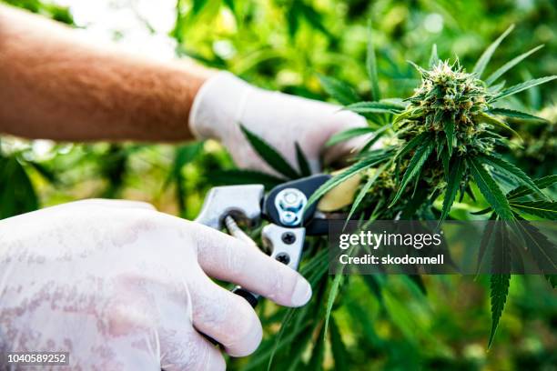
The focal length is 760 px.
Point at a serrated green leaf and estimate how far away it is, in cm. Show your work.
Location: (344, 177)
Endpoints: (306, 205), (387, 155)
Apparent size = √((387 - 306)² + (205 - 155)²) = 95 px
Real size ≈ 5.7 cm
Depth = focal length × real size / apparent size = 760 × 5.7 / 95 = 45.6 cm
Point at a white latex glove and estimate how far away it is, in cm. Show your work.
Location: (269, 123)
Endpoints: (193, 106), (362, 139)
Apparent size = √((362 - 193)² + (139 - 106)²) = 172 px
Real size ≈ 15.5 cm
Depth = focal length × real size / apparent size = 760 × 15.5 / 172 = 68.5 cm
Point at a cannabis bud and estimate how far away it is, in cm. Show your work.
Location: (449, 109)
Endpoints: (415, 66), (492, 147)
Apparent size = √((492 - 415)² + (147 - 66)²) = 112 px
Real size ≈ 6.3 cm
Depth = focal length × real size / apparent size = 760 × 6.3 / 112 = 42.8 cm
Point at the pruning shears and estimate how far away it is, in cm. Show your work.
Location: (271, 211)
Endpoints: (198, 215), (326, 219)
Apparent size = √((326 - 198)² + (219 - 215)²) = 128 px
Real size ≈ 8.7 cm
Depth = focal length × real size / apparent size = 760 × 8.7 / 128 = 51.7 cm
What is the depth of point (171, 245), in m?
0.483
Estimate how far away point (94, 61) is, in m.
0.747
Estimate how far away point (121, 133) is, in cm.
75.4
